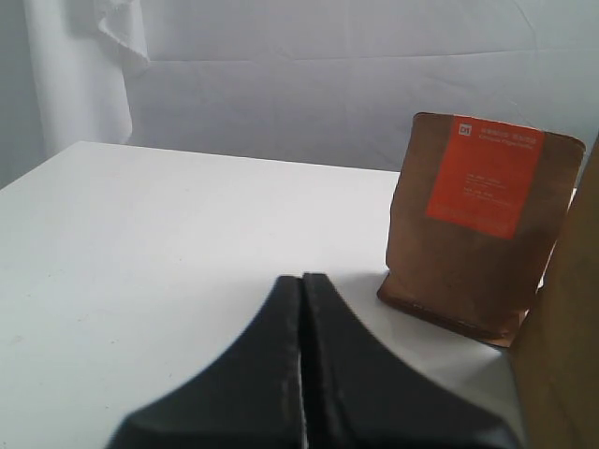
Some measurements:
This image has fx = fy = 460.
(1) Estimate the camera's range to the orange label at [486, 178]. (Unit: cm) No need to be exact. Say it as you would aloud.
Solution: thirty-three centimetres
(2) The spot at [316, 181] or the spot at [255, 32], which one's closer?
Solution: the spot at [316, 181]
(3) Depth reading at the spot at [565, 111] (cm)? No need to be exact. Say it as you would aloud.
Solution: seventy-nine centimetres
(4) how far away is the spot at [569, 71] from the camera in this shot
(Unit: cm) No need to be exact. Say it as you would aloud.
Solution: seventy-six centimetres
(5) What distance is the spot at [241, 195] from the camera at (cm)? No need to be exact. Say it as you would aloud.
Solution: fifty-nine centimetres
